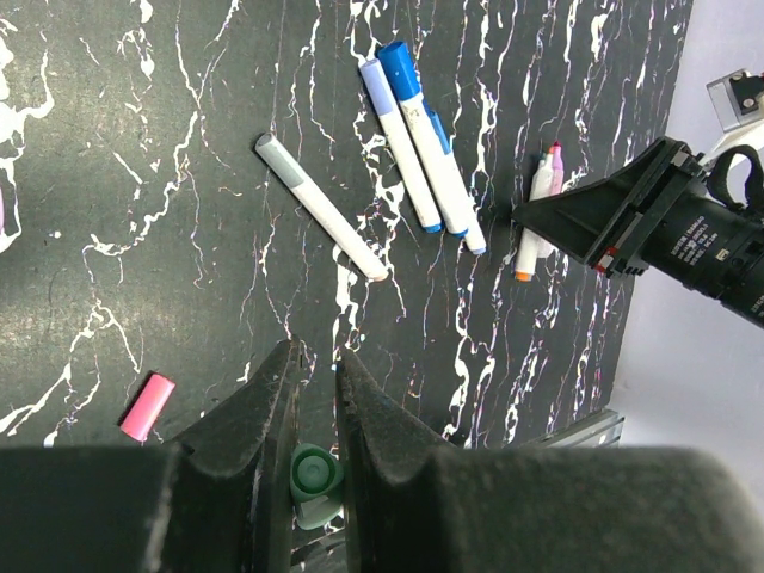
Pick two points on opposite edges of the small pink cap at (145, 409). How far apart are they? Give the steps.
Actual size ≈ 3.1 cm
Edges: (130, 436), (165, 378)
Apparent size = √((165 - 130)² + (436 - 378)²) = 68 px
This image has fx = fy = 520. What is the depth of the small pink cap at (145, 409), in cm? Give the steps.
Depth = focal length · actual size / apparent size = 520 · 3.1 / 68 = 23.7 cm
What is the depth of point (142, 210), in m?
0.232
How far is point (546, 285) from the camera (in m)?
0.508
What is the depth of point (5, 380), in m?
0.209
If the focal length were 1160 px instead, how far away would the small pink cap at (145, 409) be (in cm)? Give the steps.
Depth = focal length · actual size / apparent size = 1160 · 3.1 / 68 = 52.9 cm
